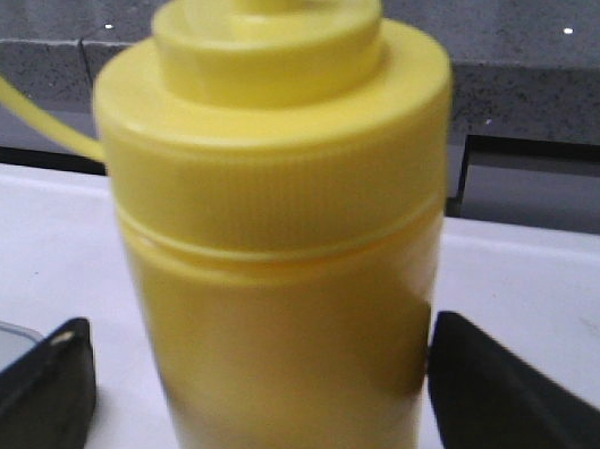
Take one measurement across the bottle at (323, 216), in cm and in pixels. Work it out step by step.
Physical span ≈ 5.8 cm
Edges: (118, 216), (441, 216)
Span in pixels = 441 - 118 = 323 px
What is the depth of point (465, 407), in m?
0.10
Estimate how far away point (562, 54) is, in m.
0.27
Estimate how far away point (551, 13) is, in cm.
32.1
